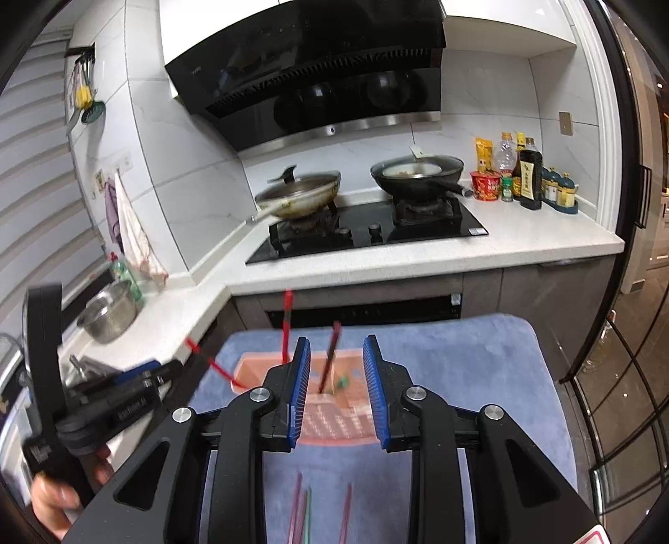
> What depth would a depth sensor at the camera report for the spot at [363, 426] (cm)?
Roughly 29.9 cm.
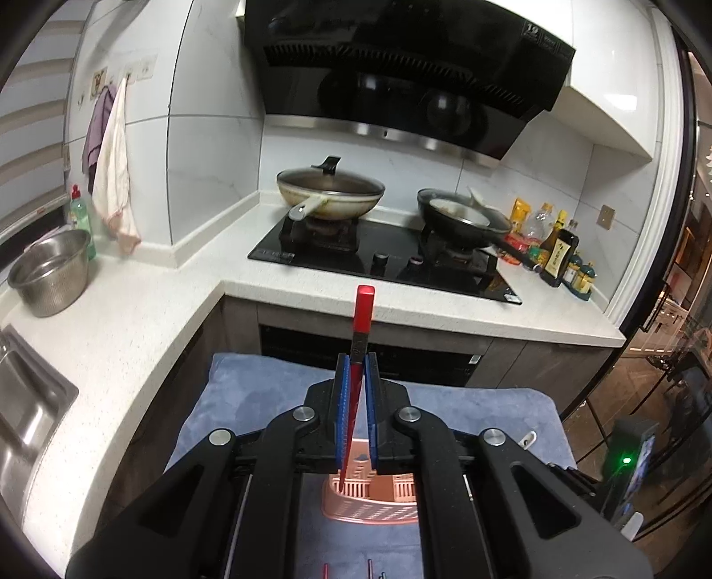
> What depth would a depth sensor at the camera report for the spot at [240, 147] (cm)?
Roughly 75.9 cm.
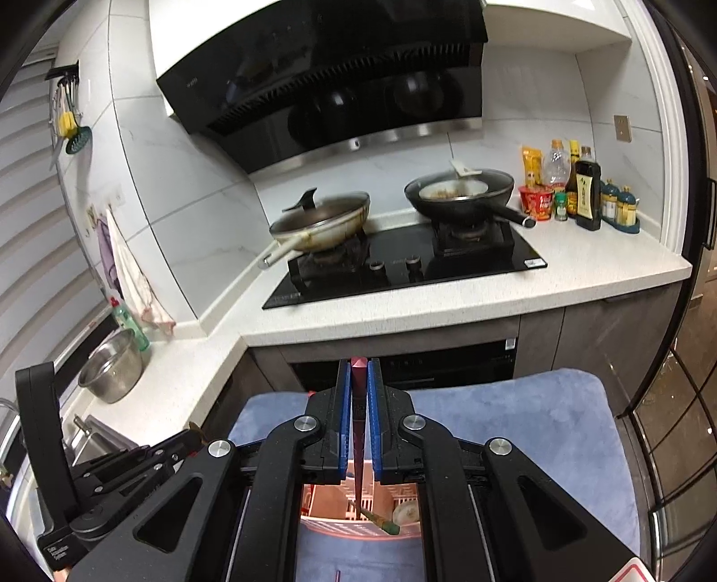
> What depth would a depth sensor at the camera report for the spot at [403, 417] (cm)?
Roughly 8.0 cm.
